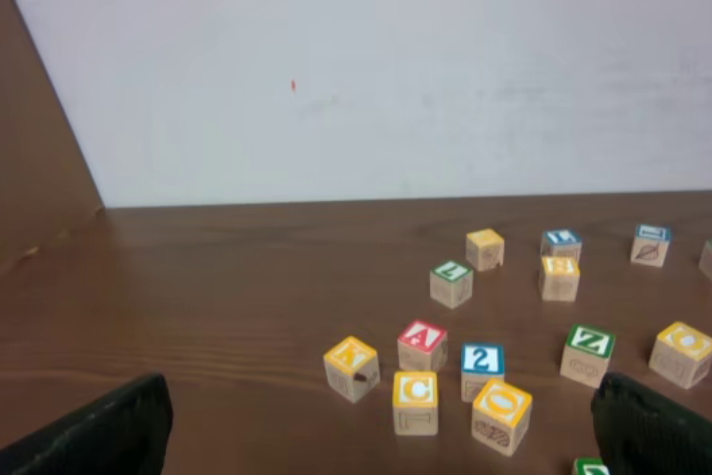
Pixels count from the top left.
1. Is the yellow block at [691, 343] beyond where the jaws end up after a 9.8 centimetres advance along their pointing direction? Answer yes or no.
Yes
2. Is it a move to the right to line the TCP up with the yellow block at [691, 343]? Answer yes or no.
Yes
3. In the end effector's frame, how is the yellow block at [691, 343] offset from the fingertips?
22.5 centimetres to the right, 12.9 centimetres down, 17.7 centimetres forward
